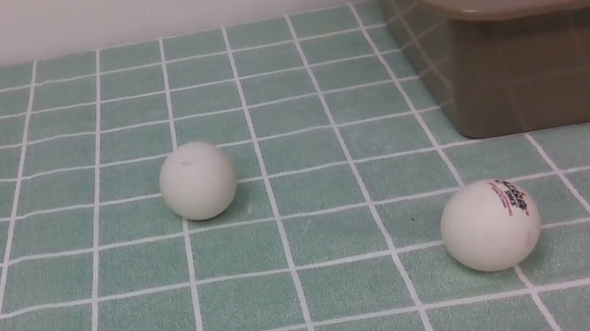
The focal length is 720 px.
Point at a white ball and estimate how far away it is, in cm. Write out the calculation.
Position in the image: (491, 211)
Endpoints: (491, 179), (491, 271)
Apparent size = 271 - 179 = 92 px
Physical size ≈ 4.0 cm
Distance = focal length * physical size / apparent size = 720 * 4.0 / 92 = 31.3 cm
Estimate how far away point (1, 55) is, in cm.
56.3
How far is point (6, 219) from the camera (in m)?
0.41
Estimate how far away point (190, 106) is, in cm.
47.6
